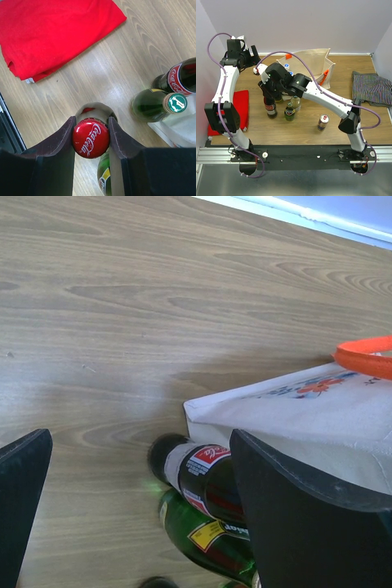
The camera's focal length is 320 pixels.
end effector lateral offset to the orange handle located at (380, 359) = Right 0.177 m.
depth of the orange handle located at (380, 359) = 0.238 m.
